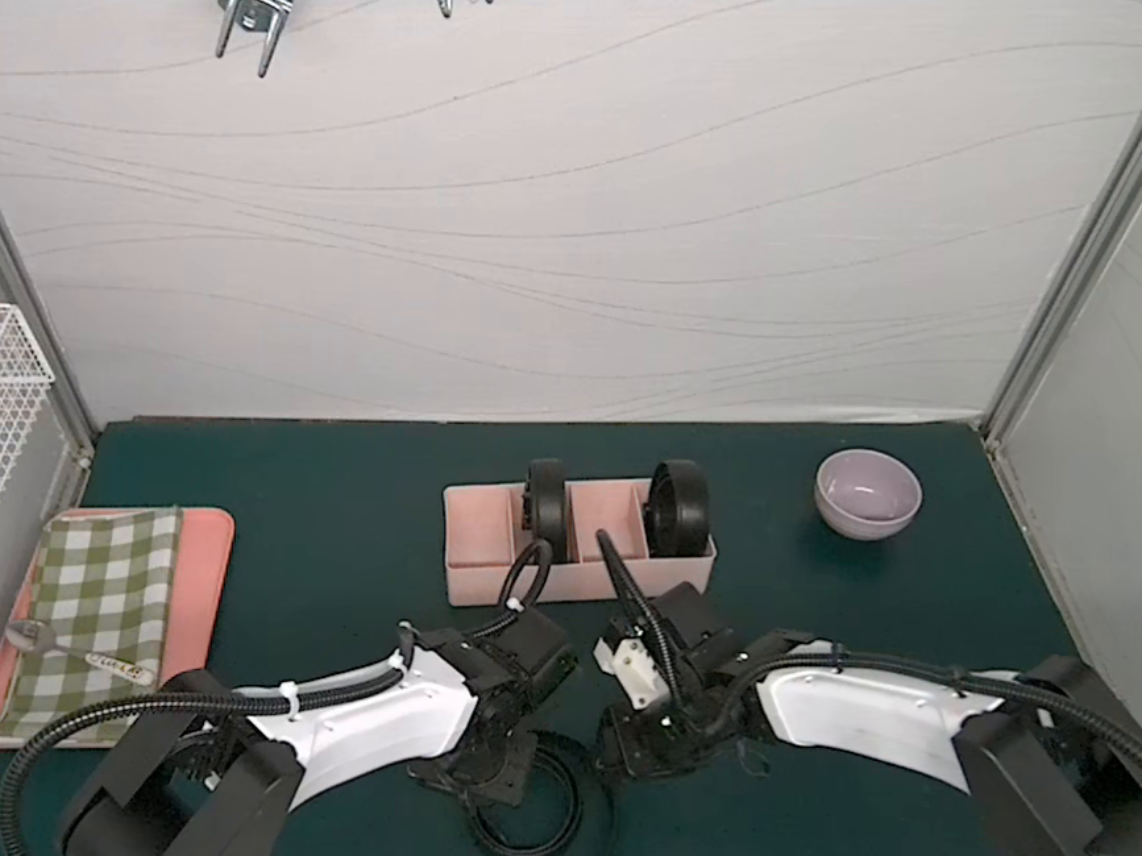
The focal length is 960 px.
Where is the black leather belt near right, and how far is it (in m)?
(543, 508), 0.985 m
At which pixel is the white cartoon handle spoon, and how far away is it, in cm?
(29, 635), 100.1 cm
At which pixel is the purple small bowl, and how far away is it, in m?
(860, 494), 1.138 m
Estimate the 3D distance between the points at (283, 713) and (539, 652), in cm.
26.2
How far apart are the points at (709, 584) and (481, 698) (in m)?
0.474
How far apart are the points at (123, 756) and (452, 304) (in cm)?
73.5
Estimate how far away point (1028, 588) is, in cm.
109.9
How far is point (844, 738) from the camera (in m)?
0.623
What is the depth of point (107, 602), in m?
1.052
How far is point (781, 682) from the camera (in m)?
0.662
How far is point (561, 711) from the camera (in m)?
0.781
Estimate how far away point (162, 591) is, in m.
1.060
